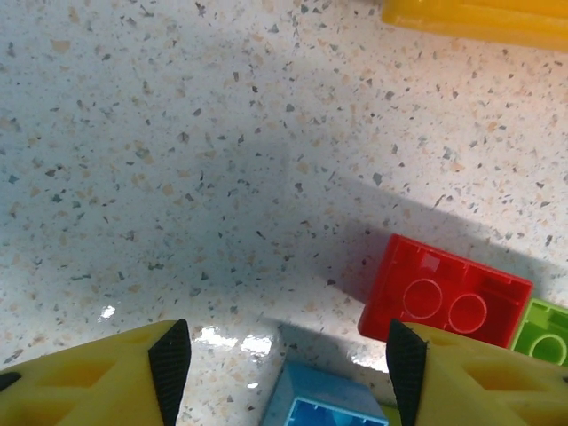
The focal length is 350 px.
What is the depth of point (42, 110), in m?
0.106
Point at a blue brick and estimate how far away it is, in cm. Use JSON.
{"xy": [324, 404], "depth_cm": 10.3}
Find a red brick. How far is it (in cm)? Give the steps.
Location: (444, 293)
Opposite edges: (372, 282), (515, 332)
Apparent span = √((515 - 372)² + (332 - 282)²) = 151 px
True span ≈ 4.7 cm
Distance = focal length · true span / apparent span = 350 · 4.7 / 151 = 10.9 cm
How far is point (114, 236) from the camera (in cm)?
11.3
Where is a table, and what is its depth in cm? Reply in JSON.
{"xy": [177, 133], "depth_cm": 11.2}
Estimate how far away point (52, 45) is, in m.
0.105
